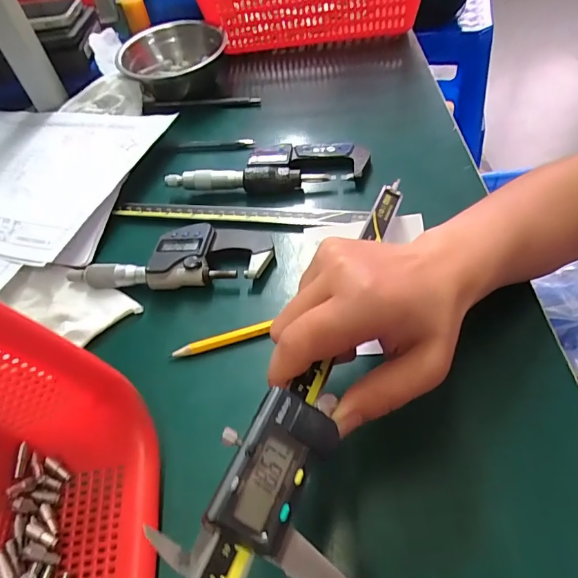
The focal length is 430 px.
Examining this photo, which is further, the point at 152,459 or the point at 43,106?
the point at 43,106

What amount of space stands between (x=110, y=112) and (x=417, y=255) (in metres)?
0.406

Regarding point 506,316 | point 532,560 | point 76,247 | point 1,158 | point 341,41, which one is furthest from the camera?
point 341,41

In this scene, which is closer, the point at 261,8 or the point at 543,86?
the point at 261,8

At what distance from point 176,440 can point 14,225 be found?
24.9 centimetres

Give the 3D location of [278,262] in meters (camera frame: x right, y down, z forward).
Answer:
(-0.008, -0.021, 0.339)

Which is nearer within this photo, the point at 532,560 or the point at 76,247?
the point at 532,560

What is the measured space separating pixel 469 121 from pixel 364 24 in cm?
96.1

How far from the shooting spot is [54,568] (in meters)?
0.221

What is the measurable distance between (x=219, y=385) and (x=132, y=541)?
9.6 centimetres

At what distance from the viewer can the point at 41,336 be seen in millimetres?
203

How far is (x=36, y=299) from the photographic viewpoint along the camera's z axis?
0.340 meters

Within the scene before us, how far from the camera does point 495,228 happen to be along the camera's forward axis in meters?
0.245

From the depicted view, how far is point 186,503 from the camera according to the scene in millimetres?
236

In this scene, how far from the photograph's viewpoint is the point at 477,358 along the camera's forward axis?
27.5 cm

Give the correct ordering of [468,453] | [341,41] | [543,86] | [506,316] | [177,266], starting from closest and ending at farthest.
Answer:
1. [468,453]
2. [506,316]
3. [177,266]
4. [341,41]
5. [543,86]

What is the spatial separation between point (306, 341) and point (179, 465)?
0.125m

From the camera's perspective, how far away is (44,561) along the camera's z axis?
0.218m

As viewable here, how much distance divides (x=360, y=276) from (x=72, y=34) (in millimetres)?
490

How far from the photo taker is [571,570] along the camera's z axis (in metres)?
0.212

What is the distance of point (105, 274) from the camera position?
0.334 meters

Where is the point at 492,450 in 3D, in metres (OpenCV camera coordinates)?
(0.117, 0.092, 0.247)

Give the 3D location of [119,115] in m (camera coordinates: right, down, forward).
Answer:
(-0.183, -0.187, 0.464)
